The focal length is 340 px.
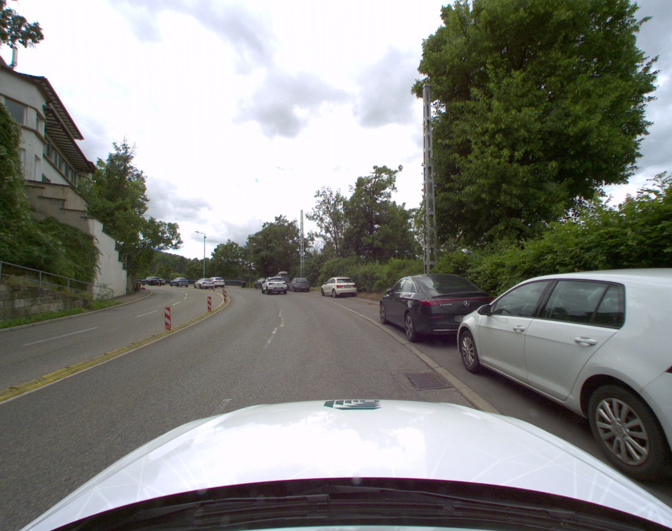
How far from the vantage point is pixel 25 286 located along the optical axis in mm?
13822

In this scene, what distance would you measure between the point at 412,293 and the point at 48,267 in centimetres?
1808

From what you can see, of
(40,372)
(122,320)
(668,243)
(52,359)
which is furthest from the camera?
(122,320)

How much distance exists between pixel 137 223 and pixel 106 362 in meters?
28.8

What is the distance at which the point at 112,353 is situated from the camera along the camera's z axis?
7.06m

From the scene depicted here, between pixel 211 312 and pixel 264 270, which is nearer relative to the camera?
pixel 211 312

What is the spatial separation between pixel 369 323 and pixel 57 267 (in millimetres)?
16910

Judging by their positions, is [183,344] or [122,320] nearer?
[183,344]

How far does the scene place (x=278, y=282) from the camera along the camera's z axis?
1181 inches

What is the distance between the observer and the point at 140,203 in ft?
126

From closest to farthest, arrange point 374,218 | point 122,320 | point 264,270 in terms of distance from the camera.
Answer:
point 122,320 → point 374,218 → point 264,270

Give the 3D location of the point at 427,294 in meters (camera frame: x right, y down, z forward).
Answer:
(1.92, 0.59, 7.07)

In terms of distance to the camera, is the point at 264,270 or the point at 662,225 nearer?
the point at 662,225

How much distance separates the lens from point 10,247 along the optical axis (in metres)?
15.2

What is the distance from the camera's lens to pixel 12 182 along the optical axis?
16.2 meters

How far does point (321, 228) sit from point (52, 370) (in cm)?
4402

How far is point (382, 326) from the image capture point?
31.7ft

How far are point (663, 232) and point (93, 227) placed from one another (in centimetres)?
2575

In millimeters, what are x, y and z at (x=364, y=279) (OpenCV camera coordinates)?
(1999, 934, 23478)

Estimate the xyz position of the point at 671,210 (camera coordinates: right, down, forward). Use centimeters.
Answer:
(388, -62, 381)

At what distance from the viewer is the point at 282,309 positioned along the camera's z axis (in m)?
16.2

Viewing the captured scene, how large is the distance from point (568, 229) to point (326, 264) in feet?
98.3

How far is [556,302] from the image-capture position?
10.9ft
